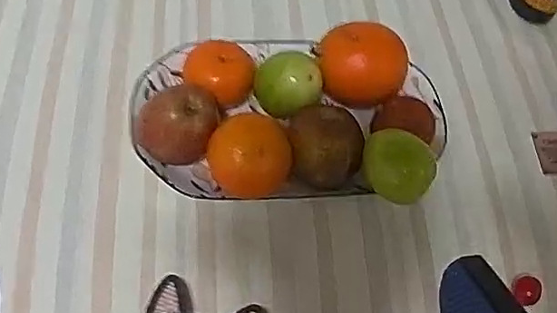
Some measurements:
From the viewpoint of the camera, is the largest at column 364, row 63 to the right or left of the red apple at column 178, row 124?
Right.

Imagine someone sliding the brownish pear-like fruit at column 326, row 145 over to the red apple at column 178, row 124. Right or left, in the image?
Left.

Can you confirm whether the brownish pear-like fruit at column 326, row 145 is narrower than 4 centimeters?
No.

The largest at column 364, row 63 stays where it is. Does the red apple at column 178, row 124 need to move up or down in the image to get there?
Up.

